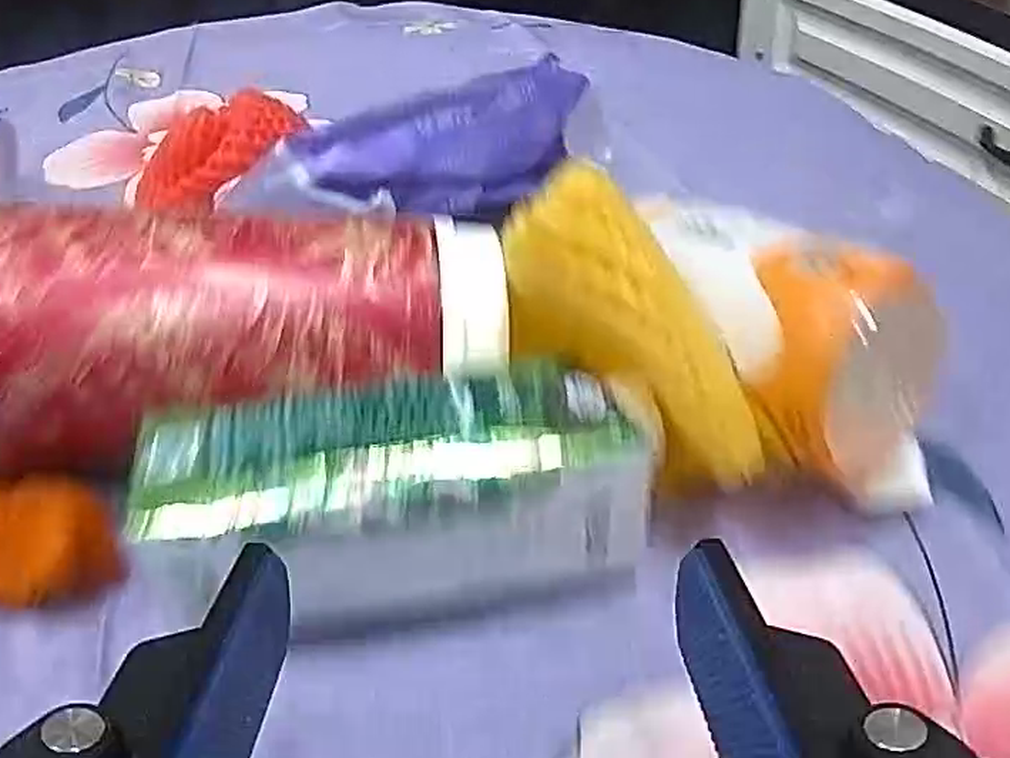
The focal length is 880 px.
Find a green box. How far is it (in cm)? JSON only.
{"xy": [396, 502], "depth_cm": 18.5}
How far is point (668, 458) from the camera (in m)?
0.213
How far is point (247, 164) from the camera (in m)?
0.364
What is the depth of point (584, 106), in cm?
39.3
